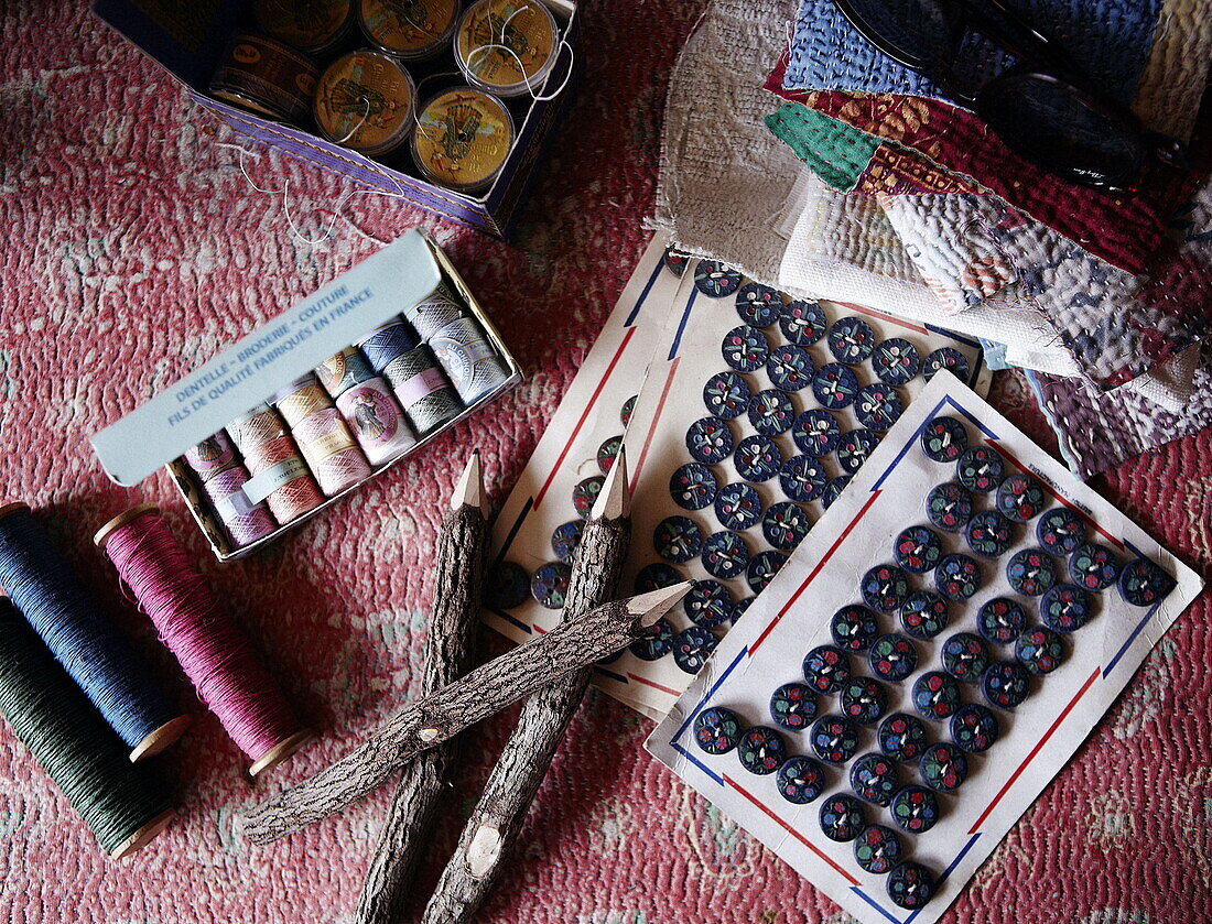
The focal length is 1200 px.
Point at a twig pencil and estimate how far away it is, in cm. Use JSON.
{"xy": [460, 708], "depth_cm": 30.9}
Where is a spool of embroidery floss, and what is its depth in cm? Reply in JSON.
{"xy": [203, 637], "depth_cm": 32.0}
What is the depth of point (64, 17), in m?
0.348
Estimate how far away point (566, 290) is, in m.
0.335
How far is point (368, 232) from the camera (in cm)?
34.0
